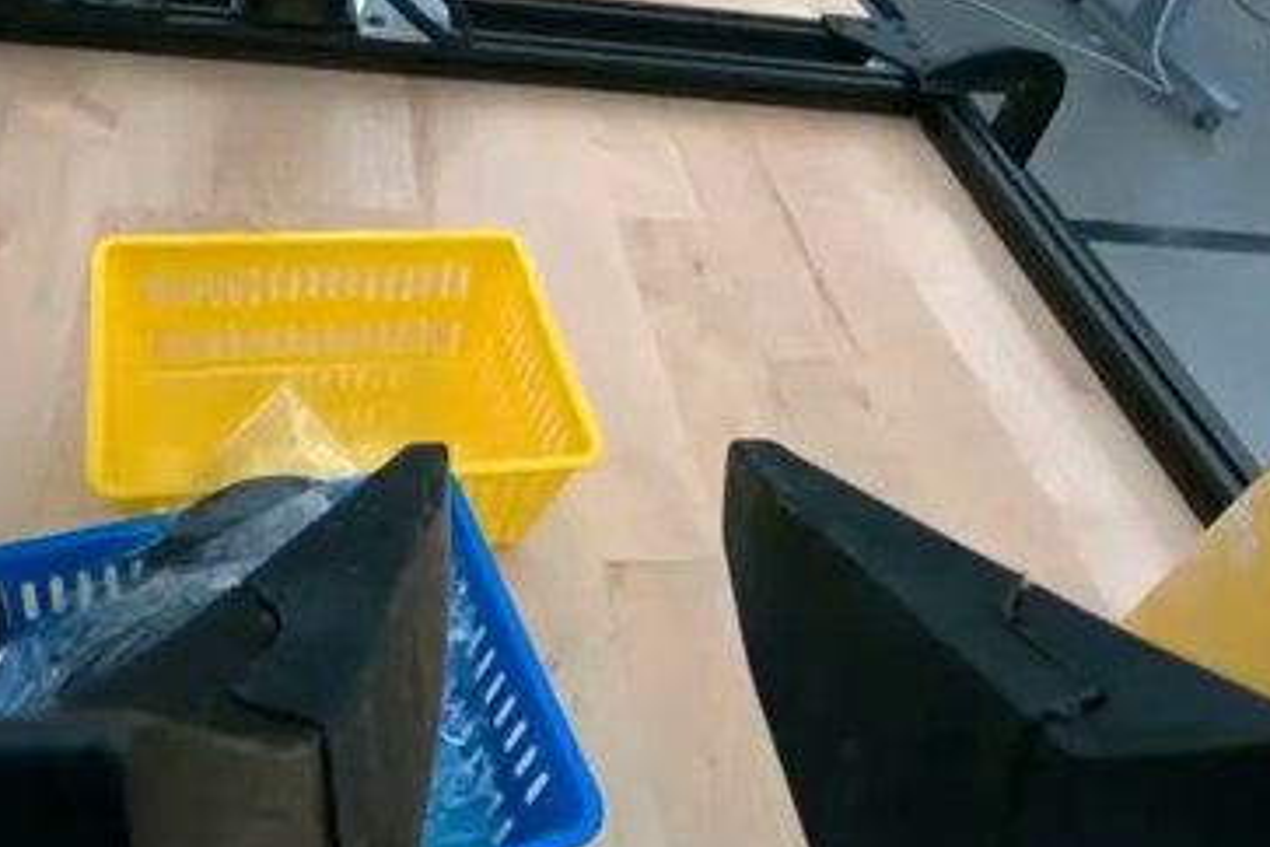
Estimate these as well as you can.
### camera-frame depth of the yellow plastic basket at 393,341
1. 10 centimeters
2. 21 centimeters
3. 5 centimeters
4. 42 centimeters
4

